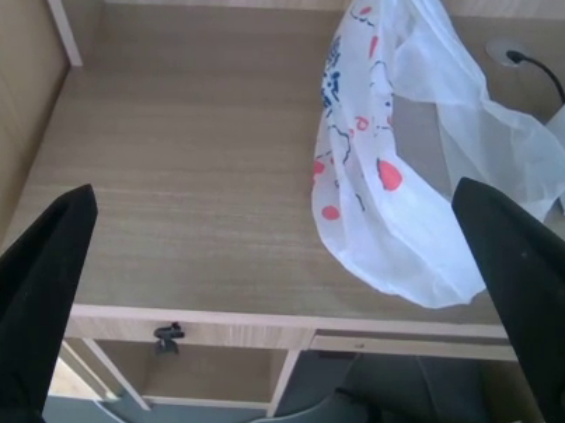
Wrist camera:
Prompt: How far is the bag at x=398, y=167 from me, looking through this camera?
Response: approximately 38.5 cm

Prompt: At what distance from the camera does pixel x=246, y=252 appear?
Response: approximately 44.4 cm

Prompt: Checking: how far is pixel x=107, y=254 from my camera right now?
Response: approximately 42.7 cm

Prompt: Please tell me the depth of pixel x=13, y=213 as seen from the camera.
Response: approximately 47.3 cm

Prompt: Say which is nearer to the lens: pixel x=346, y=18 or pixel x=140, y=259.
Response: pixel x=140, y=259

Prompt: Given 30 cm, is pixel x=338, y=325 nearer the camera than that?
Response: no

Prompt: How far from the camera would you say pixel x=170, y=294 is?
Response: approximately 41.0 cm

